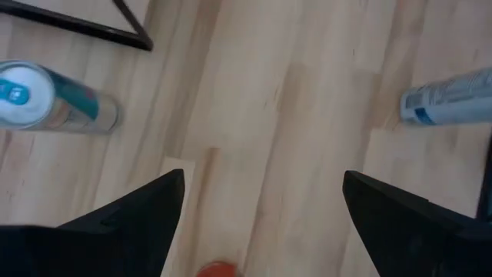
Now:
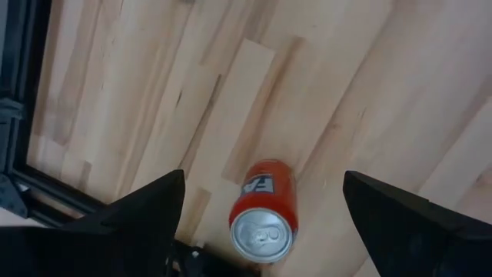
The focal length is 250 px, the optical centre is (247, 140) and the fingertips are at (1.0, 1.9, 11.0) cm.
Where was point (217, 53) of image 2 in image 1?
[141, 173]
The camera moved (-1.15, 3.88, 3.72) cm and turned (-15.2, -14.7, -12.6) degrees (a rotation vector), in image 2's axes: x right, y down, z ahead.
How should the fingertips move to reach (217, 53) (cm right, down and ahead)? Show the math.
In image 1: (141, 173)
Lens distortion: small
Without the rotation = (141, 173) rotated by (15.2, 14.7, 12.6) degrees = (213, 91)
Shift in y = 91 - 53 = 38 px
Pixels from centre = 91 - 140 = -49 px
Depth = (focal length × move down - pixels from centre × move ahead) / shift = (250 × 3.88 - (-49) × 3.72) / 38 = (970 - (-182.28)) / 38 = 1152.28 / 38 = 30.3 cm
Right of the camera = (x - centre x) × depth / focal length = (217 - 247) × 30.3 / 250 = -3.6 cm
Down from the camera = (y - centre y) × depth / focal length = (53 - 140) × 30.3 / 250 = -10.5 cm
From the fingertips = (right, down, depth) - fingertips = (-3.6, -10.5, 30.3) - (1.0, 1.9, 11.0) = (-4.6, -12.4, 19.3) cm
Would closing now pinch that exact spot? no
